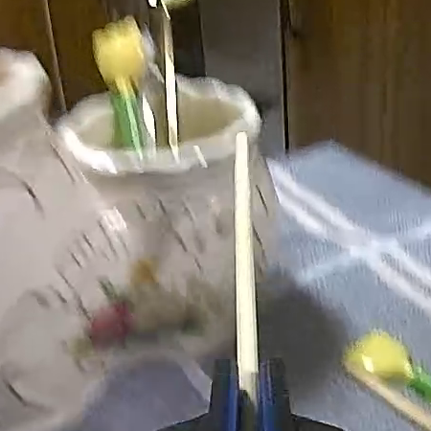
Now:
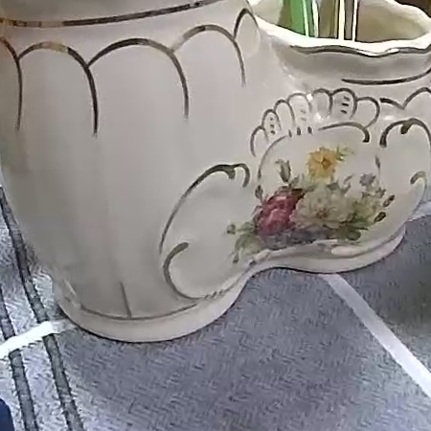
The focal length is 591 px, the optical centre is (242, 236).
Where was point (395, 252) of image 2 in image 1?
hidden
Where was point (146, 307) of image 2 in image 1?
[9, 418]
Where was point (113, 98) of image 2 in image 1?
out of view
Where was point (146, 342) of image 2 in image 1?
out of view
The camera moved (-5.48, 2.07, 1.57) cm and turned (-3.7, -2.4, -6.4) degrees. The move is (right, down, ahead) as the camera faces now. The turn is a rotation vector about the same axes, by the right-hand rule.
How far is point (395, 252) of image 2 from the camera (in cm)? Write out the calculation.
Same point in image 1: hidden, so can't triangulate
Depth by eye ~ 25.4 cm
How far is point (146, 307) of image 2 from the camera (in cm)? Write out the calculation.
Same point in image 1: (9, 418)
Lens distortion: too large to triangulate
Depth by eye ~ 19.6 cm
